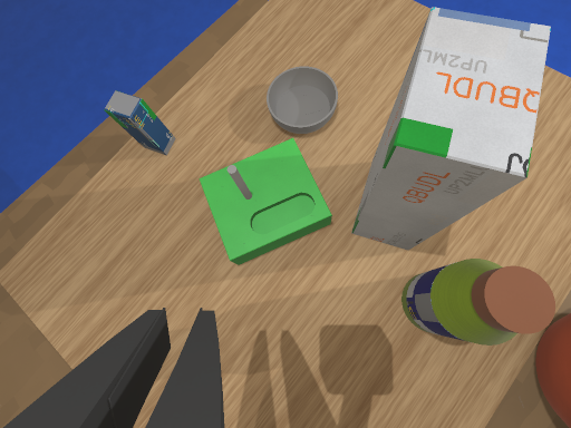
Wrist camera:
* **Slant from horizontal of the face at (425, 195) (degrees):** 90 degrees
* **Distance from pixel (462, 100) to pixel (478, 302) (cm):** 9.4 cm
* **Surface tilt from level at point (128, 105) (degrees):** 1 degree
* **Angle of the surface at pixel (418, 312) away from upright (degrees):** 0 degrees
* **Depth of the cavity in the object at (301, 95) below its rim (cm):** 1.9 cm
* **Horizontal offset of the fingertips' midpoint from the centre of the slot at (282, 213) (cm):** 8.0 cm
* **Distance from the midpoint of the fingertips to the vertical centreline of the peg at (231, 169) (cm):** 9.5 cm
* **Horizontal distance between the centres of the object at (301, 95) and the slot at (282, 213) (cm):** 11.6 cm
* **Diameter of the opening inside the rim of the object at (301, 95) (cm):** 6.2 cm
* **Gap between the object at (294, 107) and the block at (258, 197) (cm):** 1.5 cm
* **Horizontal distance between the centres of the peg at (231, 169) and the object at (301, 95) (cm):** 10.9 cm
